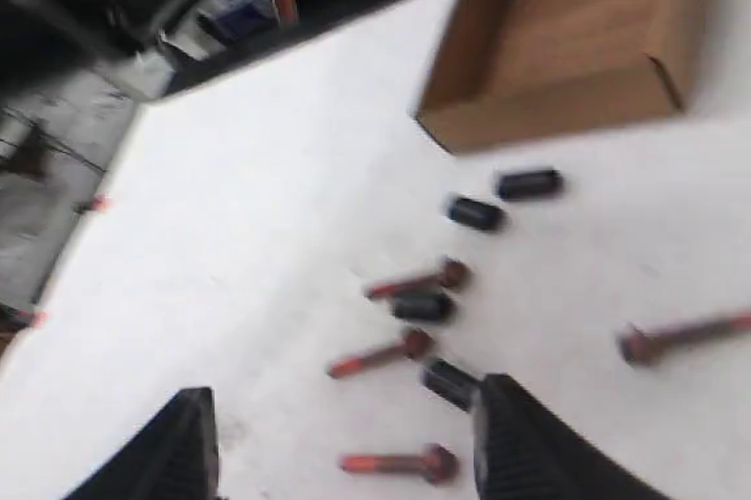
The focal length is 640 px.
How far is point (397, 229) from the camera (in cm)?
52.3
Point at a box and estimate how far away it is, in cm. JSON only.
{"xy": [565, 41], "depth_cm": 48.6}
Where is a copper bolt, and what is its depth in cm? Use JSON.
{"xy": [438, 466], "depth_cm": 36.7}
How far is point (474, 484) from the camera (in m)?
0.356
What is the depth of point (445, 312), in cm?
42.9
